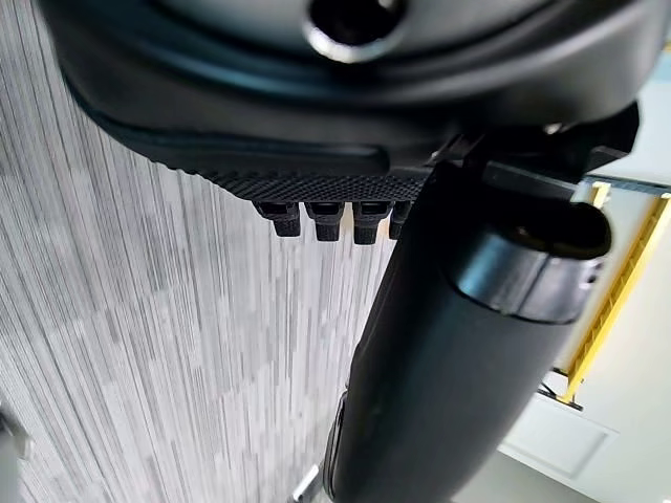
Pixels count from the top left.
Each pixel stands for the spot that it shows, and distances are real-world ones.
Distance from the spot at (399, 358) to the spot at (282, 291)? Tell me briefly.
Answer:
About 44.2 in, straight-line.
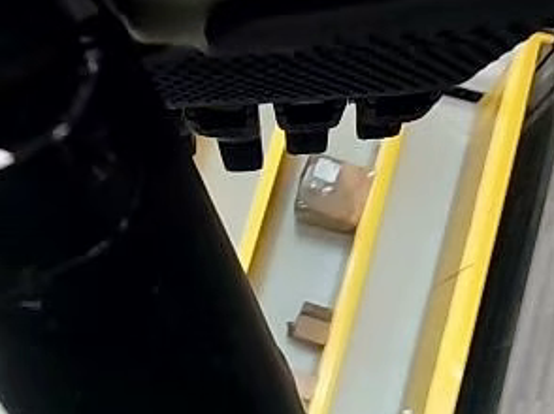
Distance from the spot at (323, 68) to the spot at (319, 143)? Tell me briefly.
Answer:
About 2.6 in, straight-line.
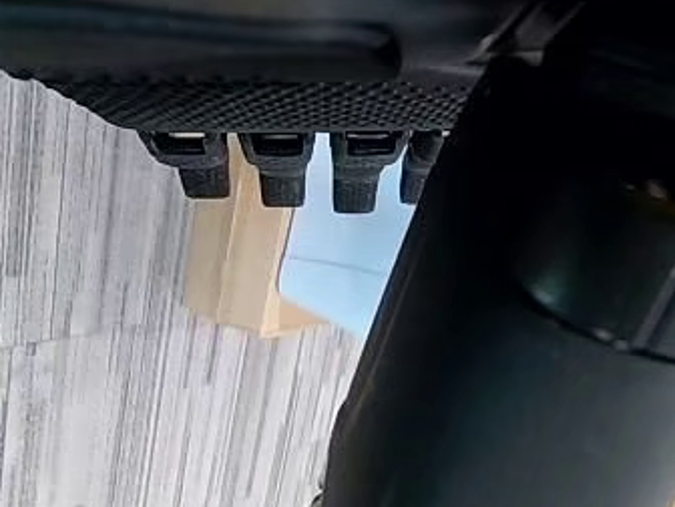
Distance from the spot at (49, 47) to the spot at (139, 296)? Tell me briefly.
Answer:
About 40.1 in, straight-line.
